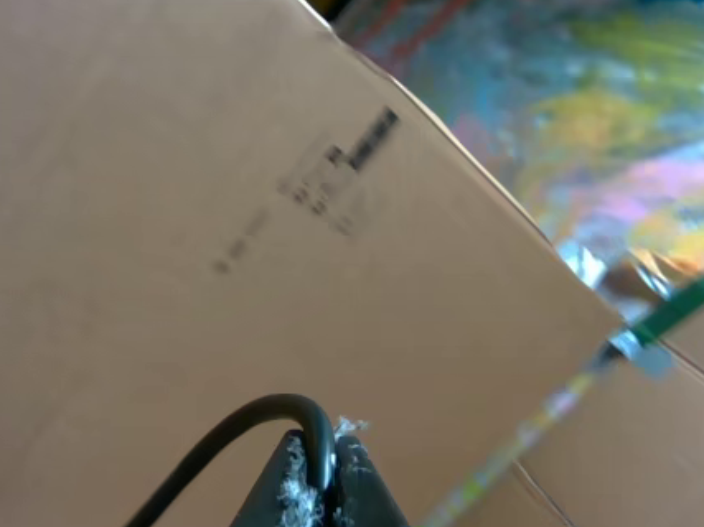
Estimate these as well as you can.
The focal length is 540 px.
**In this picture, how far from the camera is the spot at pixel (x=295, y=99)?
(a) 22.7 cm
(b) 46.0 cm
(c) 5.5 cm
(d) 11.2 cm**
b

**What is the distance between the camera and the spot at pixel (x=502, y=112)?
(a) 130.1 cm
(b) 71.0 cm**
a

**Please tell me the depth of the spot at pixel (x=497, y=27) as seen from the camera.
(a) 87.1 cm
(b) 143.6 cm
(c) 52.8 cm**
b

**What's the distance from my viewpoint to the spot at pixel (x=536, y=185)?
(a) 115.4 cm
(b) 189.0 cm
(c) 507.5 cm
(d) 309.7 cm**
a

**How much distance separates the camera from the spot at pixel (x=299, y=218)?
(a) 80.2 cm
(b) 52.1 cm**
b

**From where the camera is, is the spot at pixel (x=338, y=244) the more distant one compared to the spot at pixel (x=510, y=63)?
(a) No
(b) Yes**
a

**How distant is the spot at pixel (x=510, y=63) from the spot at pixel (x=536, y=185)?
(a) 135.5 cm
(b) 38.6 cm
(c) 254.0 cm
(d) 72.3 cm**
b

**Distance, the spot at pixel (x=299, y=218) to the spot at pixel (x=338, y=244)?
(a) 5.7 cm
(b) 3.8 cm**
a

